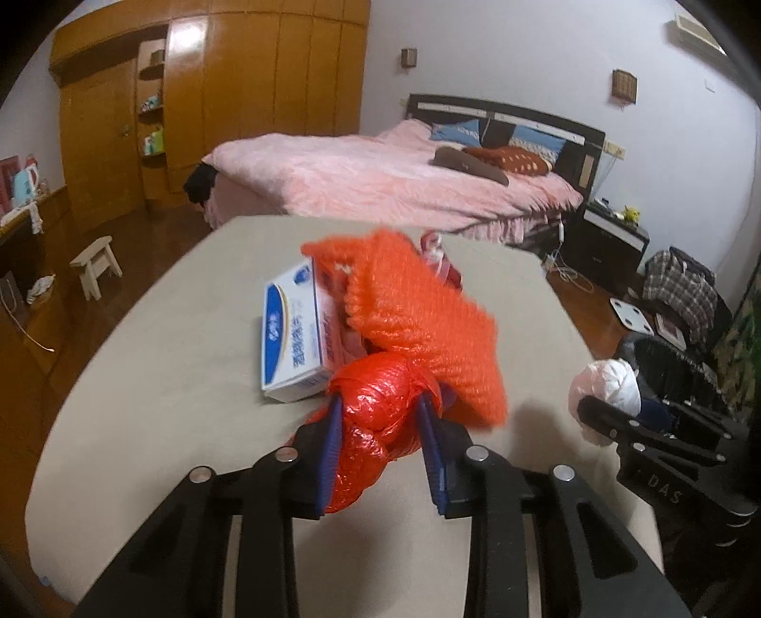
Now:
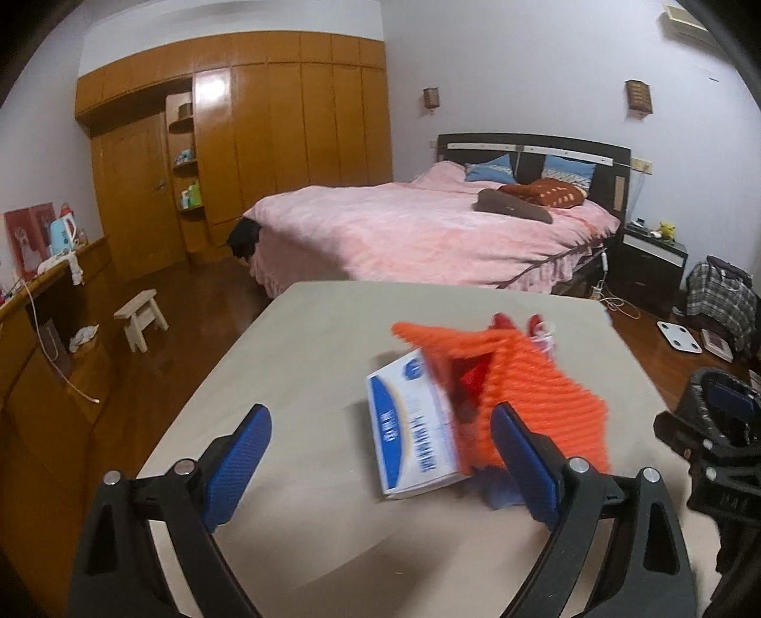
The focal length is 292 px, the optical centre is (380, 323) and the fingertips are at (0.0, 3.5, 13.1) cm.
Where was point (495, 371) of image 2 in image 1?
[362, 266]
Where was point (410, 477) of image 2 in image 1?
[283, 373]
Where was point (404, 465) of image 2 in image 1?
[280, 362]
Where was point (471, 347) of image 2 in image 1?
[347, 250]
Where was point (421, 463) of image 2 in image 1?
[294, 359]
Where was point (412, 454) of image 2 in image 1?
[287, 351]
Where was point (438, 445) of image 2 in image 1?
[309, 342]
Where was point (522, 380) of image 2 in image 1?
[394, 279]
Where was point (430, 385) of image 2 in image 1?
[314, 289]
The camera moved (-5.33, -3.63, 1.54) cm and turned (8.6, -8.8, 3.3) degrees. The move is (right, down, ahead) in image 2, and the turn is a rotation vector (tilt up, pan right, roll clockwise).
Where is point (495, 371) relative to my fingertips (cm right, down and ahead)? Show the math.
Match in image 1: (362, 266)
Lens distortion: too large to triangulate
Estimated depth ≈ 16.7 cm
Right of the camera ≈ 7.0 cm
Down from the camera ≈ 2.9 cm
From the fingertips = (right, down, depth) − fingertips = (7.0, 2.9, 16.7) − (0.0, 3.5, 13.1) = (7.0, -0.6, 3.6) cm
Between the fingers? no
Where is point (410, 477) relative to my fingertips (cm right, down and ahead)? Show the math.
Match in image 1: (283, 373)
Lens distortion: too large to triangulate
Estimated depth ≈ 17.2 cm
Right of the camera ≈ 1.9 cm
Down from the camera ≈ 10.1 cm
From the fingertips = (right, down, depth) − fingertips = (1.9, 10.1, 17.2) − (0.0, 3.5, 13.1) = (1.9, 6.6, 4.1) cm
Between the fingers? no
